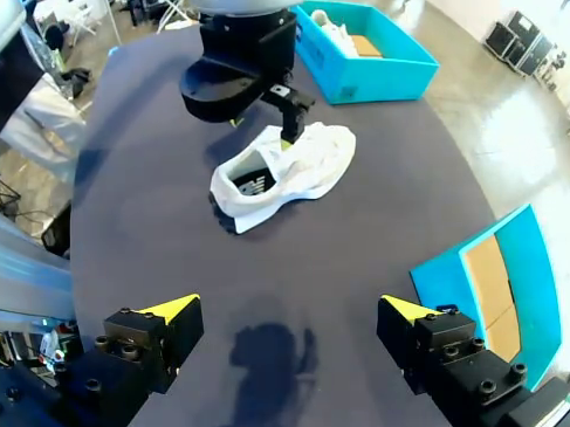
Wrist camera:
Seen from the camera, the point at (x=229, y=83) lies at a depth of 17.6 cm.
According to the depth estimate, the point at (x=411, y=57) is 53.8 cm from the camera.
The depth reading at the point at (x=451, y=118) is 174.1 cm.
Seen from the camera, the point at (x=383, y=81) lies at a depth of 49.2 cm.
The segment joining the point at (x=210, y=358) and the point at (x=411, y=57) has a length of 86.1 cm.
